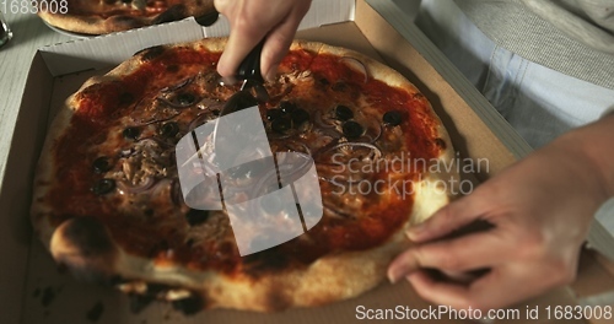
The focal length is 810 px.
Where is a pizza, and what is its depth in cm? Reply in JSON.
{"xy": [197, 248], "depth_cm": 56.1}
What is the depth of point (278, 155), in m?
0.61
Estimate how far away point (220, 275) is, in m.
0.54
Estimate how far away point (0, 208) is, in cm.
55.7
